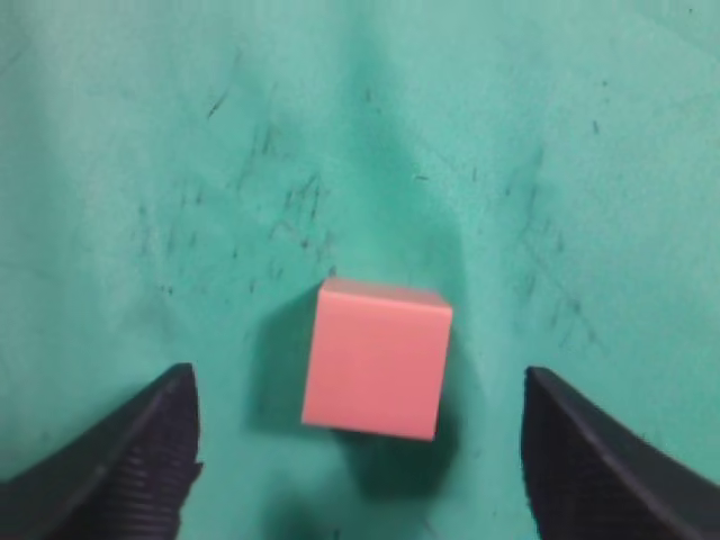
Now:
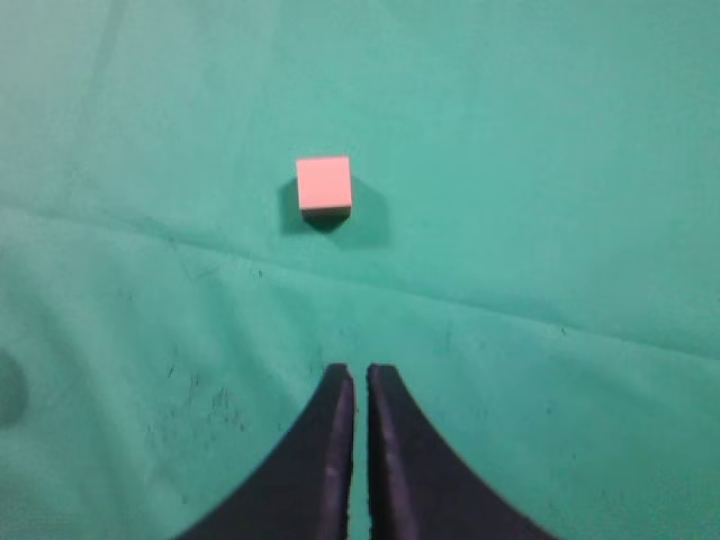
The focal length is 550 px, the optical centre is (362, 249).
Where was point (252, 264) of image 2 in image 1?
out of view
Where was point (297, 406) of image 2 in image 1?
[461, 261]
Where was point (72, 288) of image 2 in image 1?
out of view
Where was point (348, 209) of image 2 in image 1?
out of view
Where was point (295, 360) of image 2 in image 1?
[483, 164]
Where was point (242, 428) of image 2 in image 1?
[336, 271]
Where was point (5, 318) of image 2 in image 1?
out of view
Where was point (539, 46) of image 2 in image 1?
out of view
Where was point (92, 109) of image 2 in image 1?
out of view
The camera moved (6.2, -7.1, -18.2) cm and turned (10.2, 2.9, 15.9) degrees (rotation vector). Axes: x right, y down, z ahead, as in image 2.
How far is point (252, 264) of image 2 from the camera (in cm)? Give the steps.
In image 1: out of view, so can't triangulate
Depth ≈ 34.3 cm
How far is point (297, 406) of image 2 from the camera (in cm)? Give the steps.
In image 1: (461, 261)
Lens distortion: small
Corrected for the turn = (461, 261) rotated by (-10.2, -2.9, -15.9) degrees = (447, 334)
Parallax in x = 447 - 297 = 150 px
Pixels from centre = 447 - 362 = 85 px
Depth = (focal length · move right - pixels from centre · move ahead) / parallax = (550 · 6.2 - 85 · (-18.2)) / 150 = (3410 - (-1547)) / 150 = 4957 / 150 = 33.0 cm
